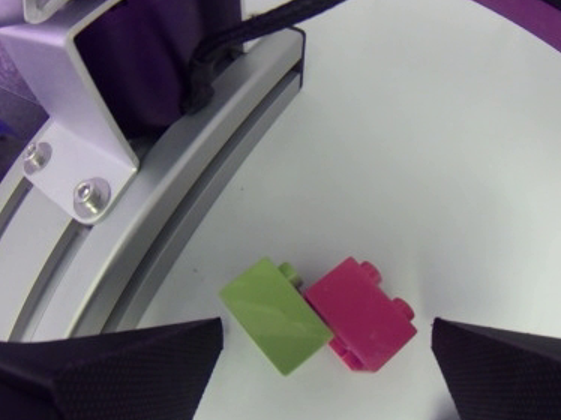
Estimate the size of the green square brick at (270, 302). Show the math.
Physical size ~ 3.0 cm
Endpoints: (246, 270), (309, 354)
Size in the image = sqrt((309 - 246)**2 + (354 - 270)**2) = 105 px
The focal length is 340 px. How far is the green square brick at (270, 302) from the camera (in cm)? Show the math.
Depth = focal length * physical size / size in the image = 340 * 3.0 / 105 = 9.7 cm
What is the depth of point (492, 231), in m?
0.150
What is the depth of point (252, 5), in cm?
19.8
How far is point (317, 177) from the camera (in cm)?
14.9
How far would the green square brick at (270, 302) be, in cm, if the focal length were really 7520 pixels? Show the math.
Depth = focal length * physical size / size in the image = 7520 * 3.0 / 105 = 214.9 cm
